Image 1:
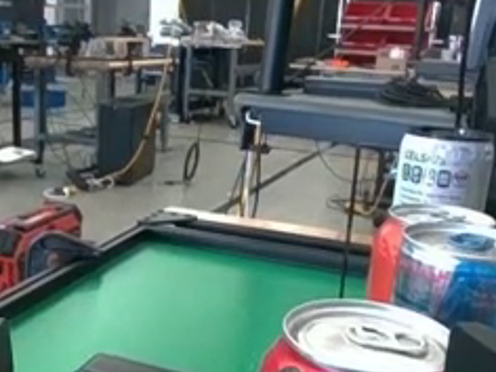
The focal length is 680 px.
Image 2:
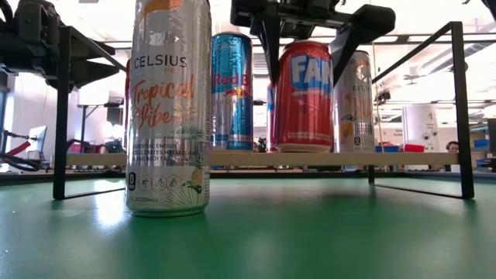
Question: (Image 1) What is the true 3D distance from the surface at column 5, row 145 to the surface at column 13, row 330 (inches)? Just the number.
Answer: 154.7

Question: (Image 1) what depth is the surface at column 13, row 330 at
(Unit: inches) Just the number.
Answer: 22.7

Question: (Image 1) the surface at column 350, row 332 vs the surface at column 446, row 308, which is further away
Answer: surface at column 446, row 308

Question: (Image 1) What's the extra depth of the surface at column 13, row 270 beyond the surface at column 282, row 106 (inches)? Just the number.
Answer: 35.4

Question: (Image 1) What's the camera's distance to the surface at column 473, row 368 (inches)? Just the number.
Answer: 4.1

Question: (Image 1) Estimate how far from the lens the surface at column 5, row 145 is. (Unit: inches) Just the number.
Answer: 167.0

